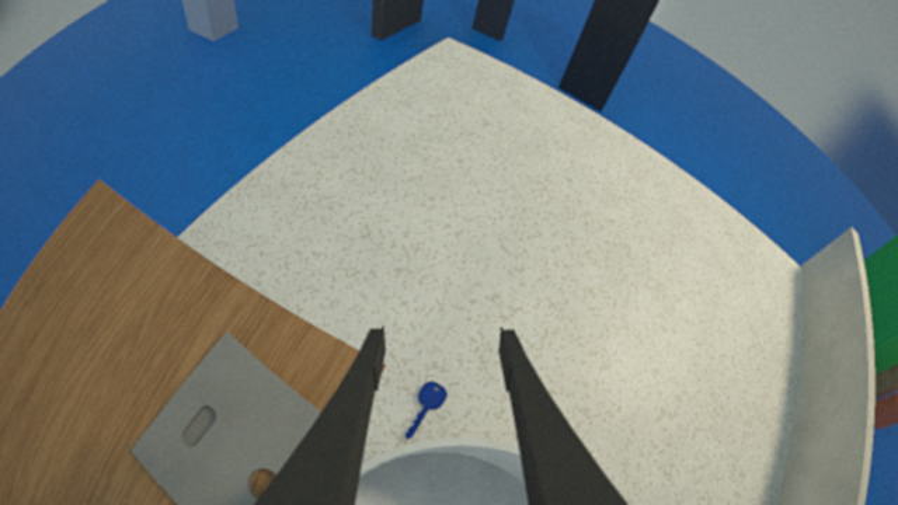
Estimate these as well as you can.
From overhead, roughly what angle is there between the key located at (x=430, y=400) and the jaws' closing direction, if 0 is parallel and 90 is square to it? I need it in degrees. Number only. 61
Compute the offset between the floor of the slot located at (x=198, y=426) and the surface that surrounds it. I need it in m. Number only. 0.007
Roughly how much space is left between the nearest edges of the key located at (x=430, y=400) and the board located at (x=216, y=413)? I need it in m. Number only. 0.043
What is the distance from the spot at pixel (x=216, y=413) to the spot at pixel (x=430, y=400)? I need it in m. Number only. 0.174
